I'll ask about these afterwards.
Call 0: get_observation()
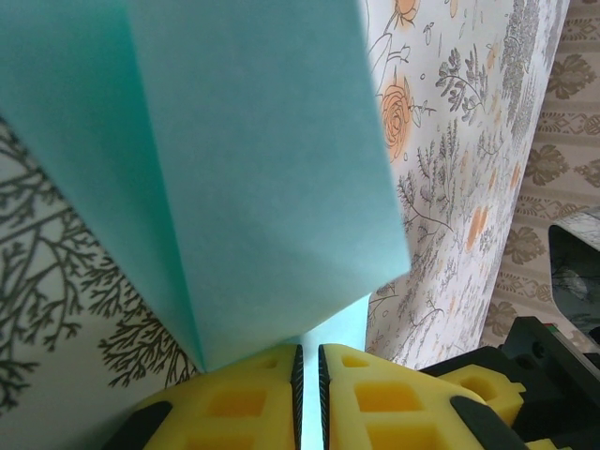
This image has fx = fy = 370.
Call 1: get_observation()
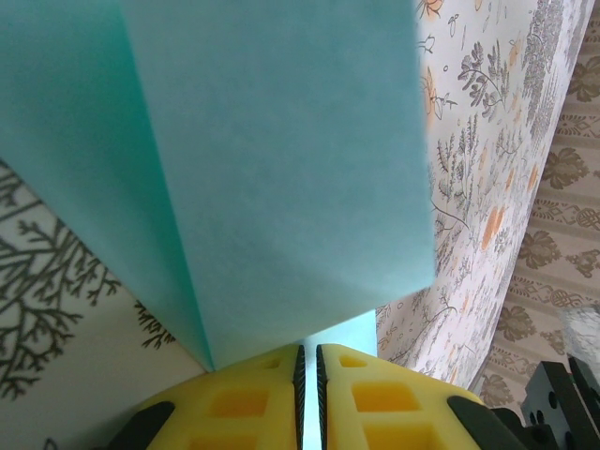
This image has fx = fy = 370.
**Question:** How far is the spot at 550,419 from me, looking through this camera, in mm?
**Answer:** About 148 mm from the camera.

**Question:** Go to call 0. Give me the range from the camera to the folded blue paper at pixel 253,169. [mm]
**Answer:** I'd estimate 68 mm.

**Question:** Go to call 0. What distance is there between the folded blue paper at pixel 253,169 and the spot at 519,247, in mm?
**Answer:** Best guess: 684 mm.

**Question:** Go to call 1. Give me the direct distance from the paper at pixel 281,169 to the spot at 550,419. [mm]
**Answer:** Approximately 160 mm.

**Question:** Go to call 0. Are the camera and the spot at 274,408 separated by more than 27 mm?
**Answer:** yes

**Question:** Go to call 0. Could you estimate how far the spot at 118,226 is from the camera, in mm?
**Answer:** 53 mm.

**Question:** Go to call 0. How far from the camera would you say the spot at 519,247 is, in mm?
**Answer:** Maybe 631 mm.

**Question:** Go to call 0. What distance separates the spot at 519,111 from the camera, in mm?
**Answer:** 375 mm.

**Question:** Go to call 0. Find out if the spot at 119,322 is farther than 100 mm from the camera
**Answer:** no

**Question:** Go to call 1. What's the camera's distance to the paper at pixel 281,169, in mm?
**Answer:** It's roughly 68 mm from the lens.

